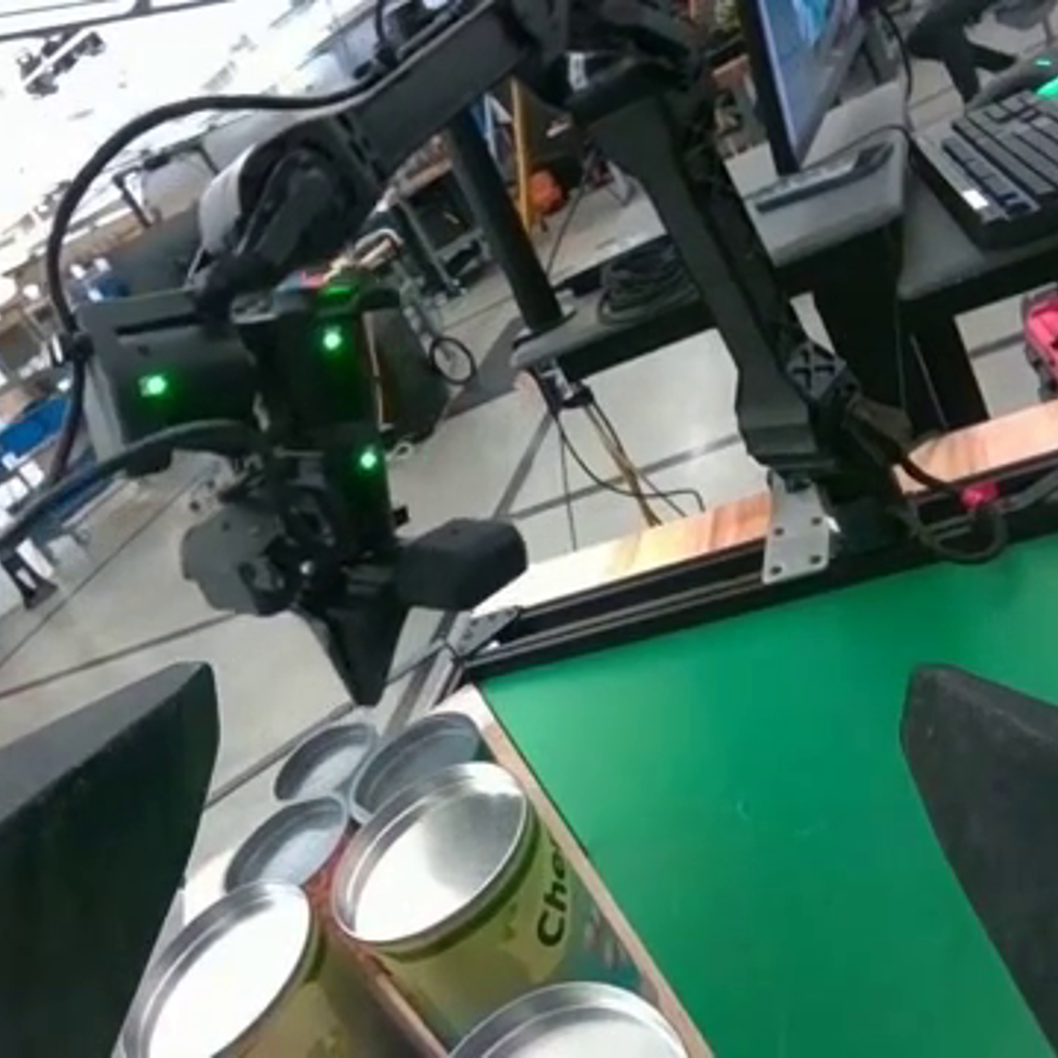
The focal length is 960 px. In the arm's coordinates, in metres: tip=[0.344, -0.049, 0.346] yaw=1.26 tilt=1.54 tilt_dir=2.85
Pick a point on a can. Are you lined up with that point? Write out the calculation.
Can: pixel (465, 906)
Spot straight below the gripper: below the picture
Gap right in the picture ≈ -0.072 m
Gap up in the picture ≈ 0.107 m
Picture right, in the arm's axes = (cos(yaw), sin(yaw)) = (cos(1.26), sin(1.26)) = (0.306, 0.952)
Picture up, in the arm's axes = (-sin(yaw), cos(yaw)) = (-0.952, 0.306)
Move = gap right × picture right + gap up × picture up = -0.072 × (0.306, 0.952) + 0.107 × (-0.952, 0.306) = (-0.124, -0.036) m
New position = tip + move = (0.344, -0.049) + (-0.124, -0.036) = (0.220, -0.085) m
Length of the move = √((-0.124)² + (-0.036)²) = 0.129 m
Lined up (within 0.02 m)? 0.129 ≥ 0.02, so no
